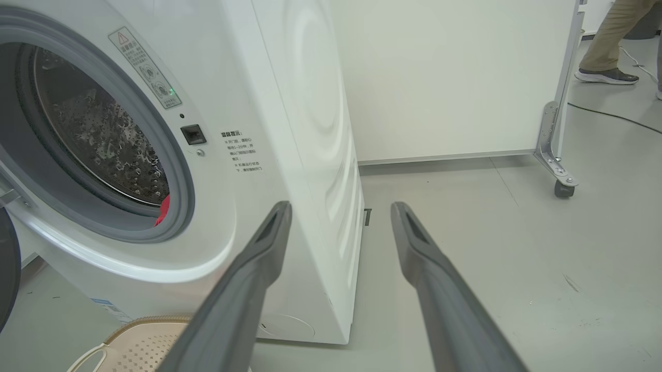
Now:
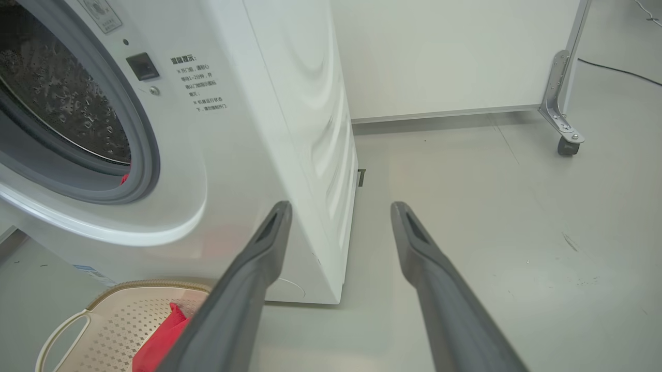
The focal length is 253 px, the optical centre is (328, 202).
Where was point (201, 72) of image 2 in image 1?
[245, 143]
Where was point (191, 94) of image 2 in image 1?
[234, 159]
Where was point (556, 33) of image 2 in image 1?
[544, 87]
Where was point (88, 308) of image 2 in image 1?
[105, 342]
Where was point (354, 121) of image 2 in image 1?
[360, 162]
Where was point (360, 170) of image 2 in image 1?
[366, 210]
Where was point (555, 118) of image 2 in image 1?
[550, 161]
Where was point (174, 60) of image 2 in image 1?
[223, 134]
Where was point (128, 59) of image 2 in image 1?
[182, 128]
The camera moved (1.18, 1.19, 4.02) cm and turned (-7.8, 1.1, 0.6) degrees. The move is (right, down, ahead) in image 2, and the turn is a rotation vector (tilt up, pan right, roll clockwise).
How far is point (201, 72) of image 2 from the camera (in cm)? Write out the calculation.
Match in image 1: (245, 143)
Lens distortion: small
Corrected for the turn = (245, 143) rotated by (7.8, -1.1, -0.6) degrees = (235, 106)
Parallax in x = 235 - 201 = 34 px
Pixels from centre = 235 - 328 = -93 px
Depth = (focal length · move right - pixels from centre · move ahead) / parallax = (253 · 1.18 - (-93) · 4.02) / 34 = (298.54 - (-373.86)) / 34 = 672.4 / 34 = 19.8 cm
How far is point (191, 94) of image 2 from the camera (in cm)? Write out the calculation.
Match in image 1: (234, 159)
Lens distortion: small
Corrected for the turn = (234, 159) rotated by (7.8, -1.1, -0.6) degrees = (225, 123)
Parallax in x = 225 - 191 = 34 px
Pixels from centre = 225 - 328 = -103 px
Depth = (focal length · move right - pixels from centre · move ahead) / parallax = (253 · 1.18 - (-103) · 4.02) / 34 = (298.54 - (-414.06)) / 34 = 712.6 / 34 = 21.0 cm
